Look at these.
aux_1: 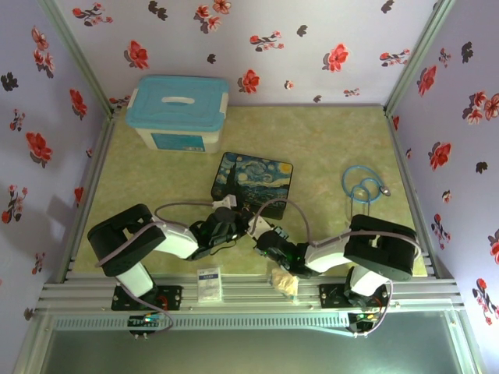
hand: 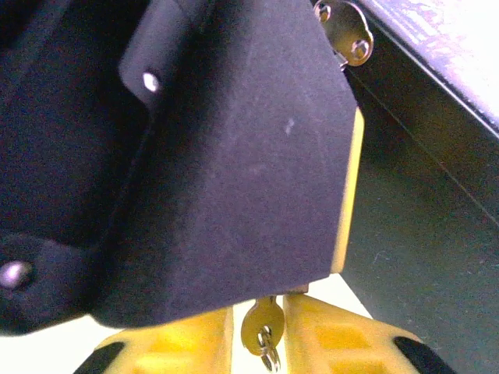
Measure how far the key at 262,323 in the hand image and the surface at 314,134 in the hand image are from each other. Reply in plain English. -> roughly 60 mm
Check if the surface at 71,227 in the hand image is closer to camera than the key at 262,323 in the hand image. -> Yes
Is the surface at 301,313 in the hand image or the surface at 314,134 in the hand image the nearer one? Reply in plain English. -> That would be the surface at 314,134 in the hand image.
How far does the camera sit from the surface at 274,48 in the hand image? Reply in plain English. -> Depth: 43 mm.
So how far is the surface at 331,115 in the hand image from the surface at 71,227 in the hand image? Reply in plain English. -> My estimate is 43 mm.
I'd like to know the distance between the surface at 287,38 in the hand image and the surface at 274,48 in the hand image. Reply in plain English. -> 4 mm
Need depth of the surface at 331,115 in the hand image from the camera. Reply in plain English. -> 53 mm, roughly.
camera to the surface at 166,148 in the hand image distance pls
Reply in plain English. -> About 36 mm from the camera.
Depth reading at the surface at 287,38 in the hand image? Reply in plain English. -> Its depth is about 45 mm.
